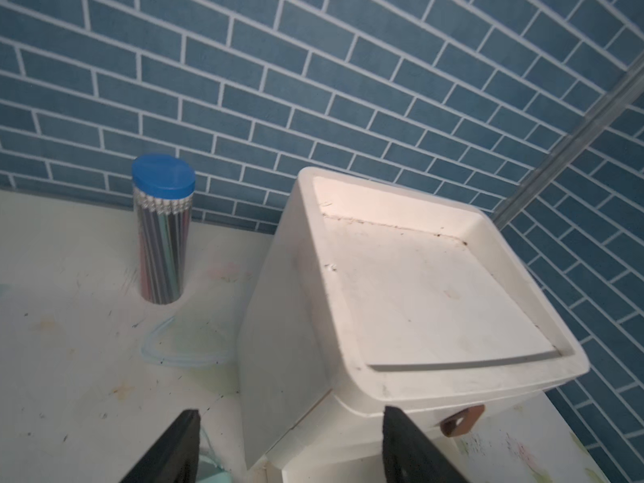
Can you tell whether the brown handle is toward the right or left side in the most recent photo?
Right
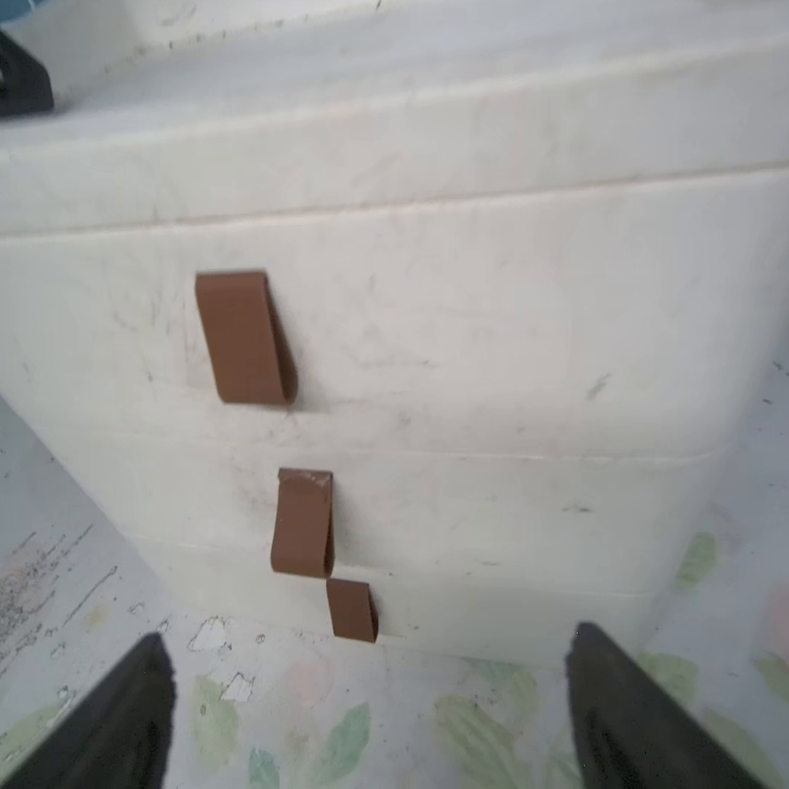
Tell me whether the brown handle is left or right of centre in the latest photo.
Left
